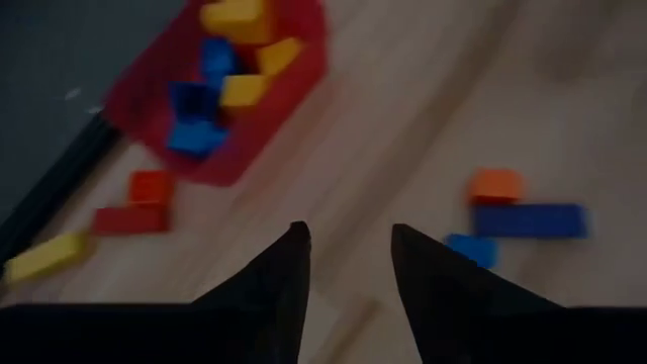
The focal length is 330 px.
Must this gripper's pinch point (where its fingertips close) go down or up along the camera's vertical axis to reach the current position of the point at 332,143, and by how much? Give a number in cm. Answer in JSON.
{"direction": "up", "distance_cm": 5.8}

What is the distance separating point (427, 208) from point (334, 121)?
11.7cm

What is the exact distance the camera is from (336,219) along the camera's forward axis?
286 millimetres

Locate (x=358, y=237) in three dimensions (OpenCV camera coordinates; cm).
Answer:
(2.8, 4.4, 27.9)

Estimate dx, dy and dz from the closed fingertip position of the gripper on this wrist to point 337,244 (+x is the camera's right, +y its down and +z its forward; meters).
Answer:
(0.000, 0.032, 0.171)

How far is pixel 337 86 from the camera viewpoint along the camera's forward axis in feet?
1.054

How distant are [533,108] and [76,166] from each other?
1.448 ft

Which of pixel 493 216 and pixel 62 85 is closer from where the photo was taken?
pixel 493 216

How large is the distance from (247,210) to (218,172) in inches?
1.89

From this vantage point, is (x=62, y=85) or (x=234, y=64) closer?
(x=234, y=64)

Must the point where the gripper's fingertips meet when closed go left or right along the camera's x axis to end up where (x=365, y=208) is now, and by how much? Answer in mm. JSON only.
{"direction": "right", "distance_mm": 24}

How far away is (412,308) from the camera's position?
8.8cm

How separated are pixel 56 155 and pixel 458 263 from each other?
0.450 m

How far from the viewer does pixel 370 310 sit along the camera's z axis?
26.2 centimetres

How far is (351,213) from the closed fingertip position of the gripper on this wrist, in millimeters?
176

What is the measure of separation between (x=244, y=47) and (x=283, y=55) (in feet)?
0.139

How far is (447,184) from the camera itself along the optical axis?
278mm

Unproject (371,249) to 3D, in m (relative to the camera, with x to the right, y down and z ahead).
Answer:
(0.038, 0.054, 0.275)

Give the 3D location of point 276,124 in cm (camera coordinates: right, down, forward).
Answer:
(-4.6, -5.6, 30.4)

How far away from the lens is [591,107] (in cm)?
27.4

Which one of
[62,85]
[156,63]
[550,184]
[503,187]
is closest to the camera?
[503,187]

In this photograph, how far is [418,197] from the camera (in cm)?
27.9

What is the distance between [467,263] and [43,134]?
0.483 metres

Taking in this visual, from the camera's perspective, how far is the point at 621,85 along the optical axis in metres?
0.274

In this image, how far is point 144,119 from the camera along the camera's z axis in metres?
0.310

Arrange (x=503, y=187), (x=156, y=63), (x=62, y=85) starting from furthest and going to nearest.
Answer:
1. (x=62, y=85)
2. (x=156, y=63)
3. (x=503, y=187)

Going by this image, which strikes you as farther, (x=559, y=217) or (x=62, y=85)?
(x=62, y=85)
